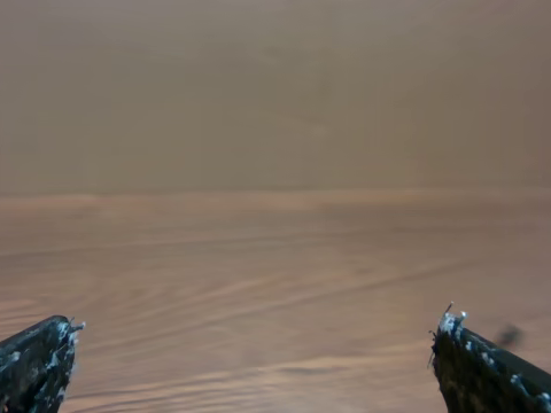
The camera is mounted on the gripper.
(1) Looking from the camera, how much further away is the spot at pixel x=9, y=88 than the spot at pixel x=341, y=364? Give it in centimeters. Reply in plain English.
Solution: My estimate is 15.6 cm.
(2) In this picture, how far from the camera is the spot at pixel x=497, y=208? Give it in centimeters. Reply in plain English.
Solution: Around 70.7 cm.
(3) I want to know how far the spot at pixel x=191, y=191 is from the camera. Give it in centimeters. Reply in plain English.
Solution: 62.9 cm.
(4) depth of the spot at pixel x=20, y=164
Give it in centimeters. Reply in plain English.
Solution: Looks like 53.1 cm.
